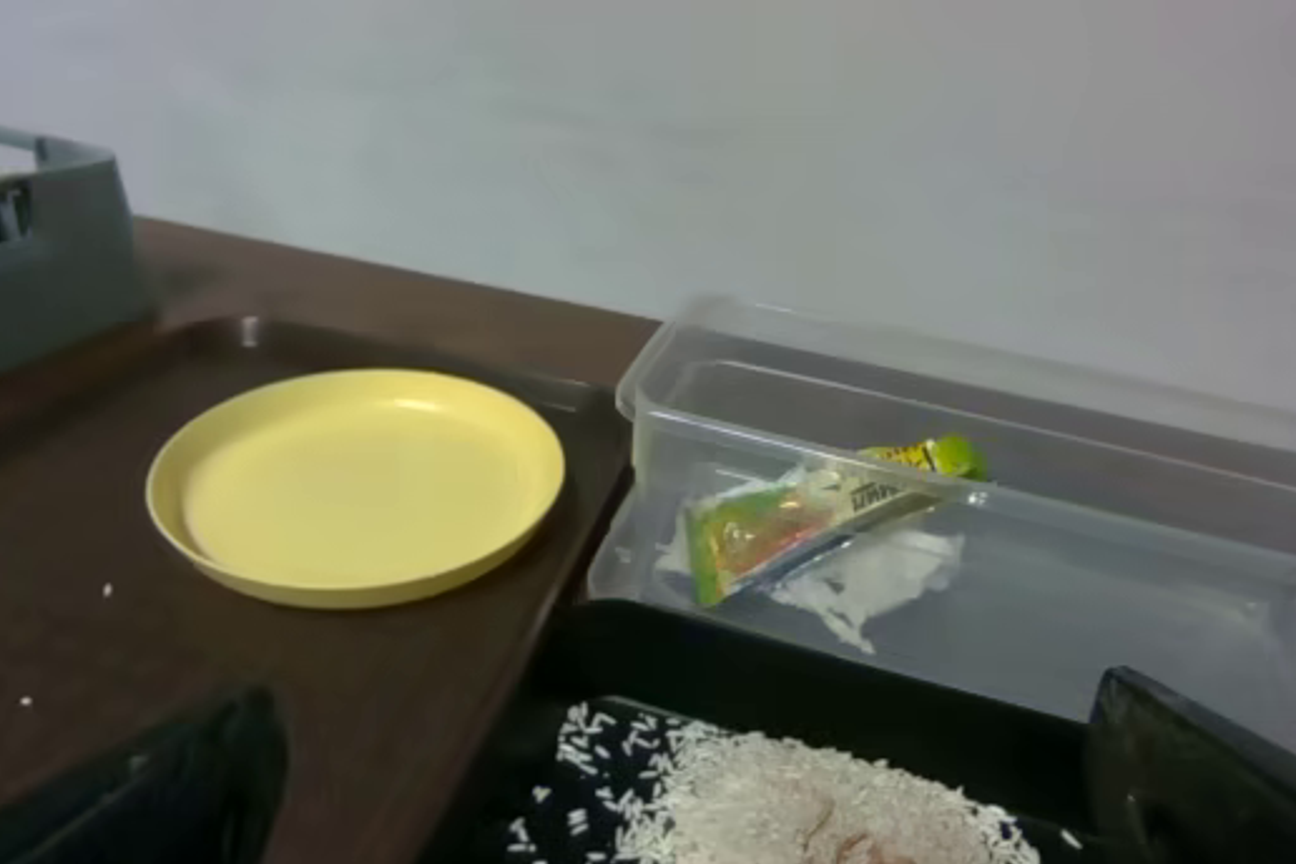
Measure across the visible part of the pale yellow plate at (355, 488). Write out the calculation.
True size ≈ 18.1 cm
Edge pixels: (146, 488), (558, 488)
Apparent size = 558 - 146 = 412 px
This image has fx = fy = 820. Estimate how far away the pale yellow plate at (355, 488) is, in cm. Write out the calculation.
Depth = focal length × true size / apparent size = 820 × 18.1 / 412 = 36.0 cm
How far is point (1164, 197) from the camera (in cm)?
50.0
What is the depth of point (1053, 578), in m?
0.357
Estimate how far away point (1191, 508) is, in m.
0.375
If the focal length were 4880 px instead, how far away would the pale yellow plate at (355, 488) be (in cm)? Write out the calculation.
Depth = focal length × true size / apparent size = 4880 × 18.1 / 412 = 214.4 cm
